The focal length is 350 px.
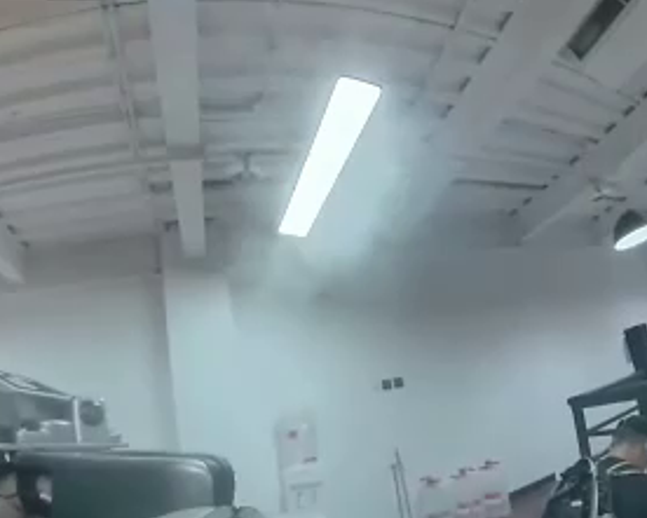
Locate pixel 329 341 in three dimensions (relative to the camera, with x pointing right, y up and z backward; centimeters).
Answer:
(8.1, -89.0, -386.6)

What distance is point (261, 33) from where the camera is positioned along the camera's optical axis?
7.864 ft

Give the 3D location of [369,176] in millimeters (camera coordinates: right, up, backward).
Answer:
(510, 902, -4050)

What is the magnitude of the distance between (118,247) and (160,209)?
2.505 feet

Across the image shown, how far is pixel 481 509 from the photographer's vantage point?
10.974ft

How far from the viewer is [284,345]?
3.726 metres

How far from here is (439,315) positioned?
430.8 cm

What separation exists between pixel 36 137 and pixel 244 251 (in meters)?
2.456

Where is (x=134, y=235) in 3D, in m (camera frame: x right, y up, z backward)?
(-2.239, 0.356, -3.928)

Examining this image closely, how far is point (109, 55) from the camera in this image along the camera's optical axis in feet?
7.034

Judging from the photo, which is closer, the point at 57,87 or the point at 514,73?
the point at 57,87

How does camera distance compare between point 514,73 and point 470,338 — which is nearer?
point 514,73

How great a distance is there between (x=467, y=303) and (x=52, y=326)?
5.000m

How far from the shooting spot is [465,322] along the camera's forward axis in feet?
14.240

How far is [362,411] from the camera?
361.5 cm

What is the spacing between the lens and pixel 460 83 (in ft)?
10.307

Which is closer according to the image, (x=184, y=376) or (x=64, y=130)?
(x=64, y=130)

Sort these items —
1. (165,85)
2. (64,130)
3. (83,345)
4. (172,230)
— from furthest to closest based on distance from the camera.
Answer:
(172,230) > (83,345) > (64,130) > (165,85)

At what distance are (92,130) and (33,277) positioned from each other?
6.979 feet

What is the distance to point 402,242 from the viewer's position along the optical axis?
464.5 cm

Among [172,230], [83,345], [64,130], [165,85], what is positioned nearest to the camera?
[165,85]

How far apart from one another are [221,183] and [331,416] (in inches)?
105.50

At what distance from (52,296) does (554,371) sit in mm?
6343
